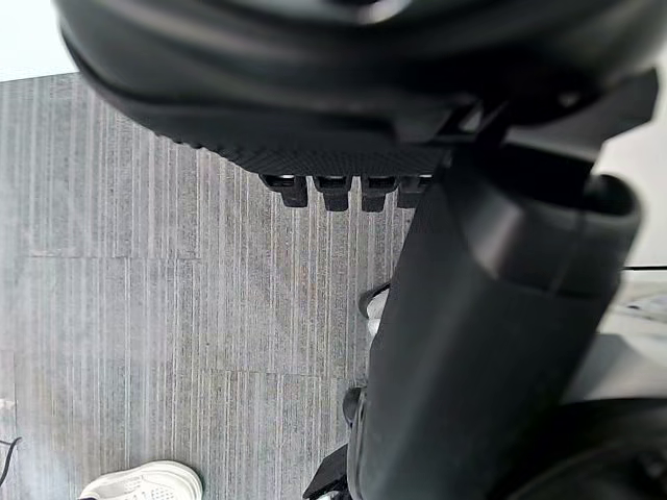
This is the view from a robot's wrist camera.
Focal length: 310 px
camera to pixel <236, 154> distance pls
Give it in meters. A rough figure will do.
Approximately 0.07 meters.

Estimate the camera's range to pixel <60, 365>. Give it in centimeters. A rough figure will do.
Approximately 65 centimeters.

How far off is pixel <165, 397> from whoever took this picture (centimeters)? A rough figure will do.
Approximately 63 centimeters.

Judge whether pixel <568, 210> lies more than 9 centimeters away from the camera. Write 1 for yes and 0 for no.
0

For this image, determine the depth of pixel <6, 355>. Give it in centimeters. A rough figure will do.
Approximately 67 centimeters.

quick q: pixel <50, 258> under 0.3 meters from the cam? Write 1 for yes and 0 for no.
0

